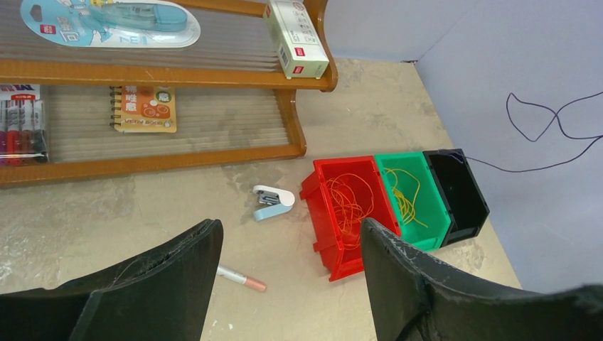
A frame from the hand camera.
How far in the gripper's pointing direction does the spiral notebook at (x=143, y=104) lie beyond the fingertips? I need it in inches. Close to 11.5 in.
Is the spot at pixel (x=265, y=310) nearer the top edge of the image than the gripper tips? No.
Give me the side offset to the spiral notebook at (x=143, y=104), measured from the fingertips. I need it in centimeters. About 23.0 cm to the left.
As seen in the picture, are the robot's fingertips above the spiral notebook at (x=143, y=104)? No.
